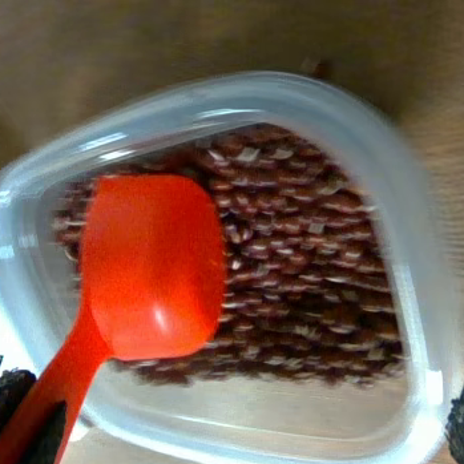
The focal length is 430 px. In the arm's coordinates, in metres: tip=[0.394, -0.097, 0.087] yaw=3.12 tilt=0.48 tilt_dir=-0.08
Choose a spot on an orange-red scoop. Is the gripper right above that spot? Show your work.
Orange-red scoop: at (152, 265)
Going straight down, the gripper lands at: (326, 295)
Gap right in the image ≈ -0.038 m
Gap up in the image ≈ 0.016 m
Image right, in the arm's axes = (cos(yaw), sin(yaw)) = (cos(3.12), sin(3.12)) = (-1.000, 0.022)
Image up, in the arm's axes = (-sin(yaw), cos(yaw)) = (-0.022, -1.000)
Move = gap right × image right + gap up × image up = -0.038 × (-1.000, 0.022) + 0.016 × (-0.022, -1.000) = (0.038, -0.017) m
Goal = tip + move = (0.394, -0.097) + (0.038, -0.017) = (0.432, -0.114) m
Distance to move = √(0.038² + (-0.017)²) = 0.042 m
Lined up (within 0.02 m)? 0.042 ≥ 0.02, so no
